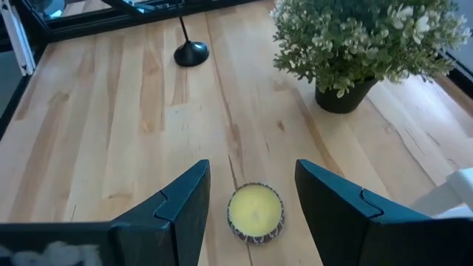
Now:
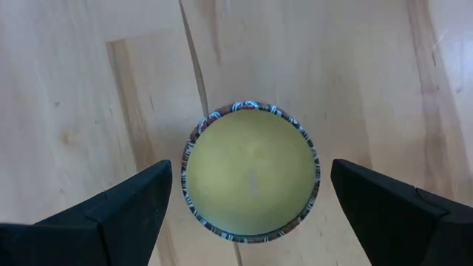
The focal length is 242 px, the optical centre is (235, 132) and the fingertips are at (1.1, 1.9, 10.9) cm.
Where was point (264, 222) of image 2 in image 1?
[263, 230]
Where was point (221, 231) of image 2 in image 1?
[246, 236]
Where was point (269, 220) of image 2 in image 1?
[265, 230]
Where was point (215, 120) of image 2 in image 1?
[241, 188]
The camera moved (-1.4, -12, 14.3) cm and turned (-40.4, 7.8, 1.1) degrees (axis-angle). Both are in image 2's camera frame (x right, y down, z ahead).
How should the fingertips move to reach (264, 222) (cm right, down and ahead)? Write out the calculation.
Match in image 1: (263, 230)
Lens distortion: small
With the camera's turn undone = (263, 230) rotated by (40.4, -7.8, -1.1) degrees = (228, 51)
Shift in y = 51 - 222 = -171 px
Pixels from centre = 51 - 132 = -81 px
Depth = (focal length * move down - pixels from centre * move ahead) / shift = (242 * (-12) - (-81) * 14.3) / (-171) = (-2904 - (-1158.3)) / (-171) = -1745.7 / (-171) = 10.2 cm
Right of the camera = (x - centre x) * depth / focal length = (264 - 235) * 10.2 / 242 = 1.2 cm
Down from the camera = (y - centre y) * depth / focal length = (222 - 132) * 10.2 / 242 = 3.8 cm
Offset = (right, down, depth) - fingertips = (1.2, 3.8, 10.2) - (1.1, 1.9, 10.9) = (0.1, 1.9, -0.7) cm
Is that point where the fingertips would close? maybe
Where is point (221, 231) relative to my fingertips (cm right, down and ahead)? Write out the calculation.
Match in image 1: (246, 236)
Lens distortion: small
With the camera's turn undone = (246, 236) rotated by (40.4, -7.8, -1.1) degrees = (212, 57)
Shift in y = 57 - 231 = -174 px
Pixels from centre = 57 - 132 = -75 px
Depth = (focal length * move down - pixels from centre * move ahead) / shift = (242 * (-12) - (-75) * 14.3) / (-174) = (-2904 - (-1072.5)) / (-174) = -1831.5 / (-174) = 10.5 cm
Right of the camera = (x - centre x) * depth / focal length = (221 - 235) * 10.5 / 242 = -0.6 cm
Down from the camera = (y - centre y) * depth / focal length = (231 - 132) * 10.5 / 242 = 4.3 cm
Offset = (right, down, depth) - fingertips = (-0.6, 4.3, 10.5) - (1.1, 1.9, 10.9) = (-1.7, 2.4, -0.4) cm
Is that point where the fingertips would close? no
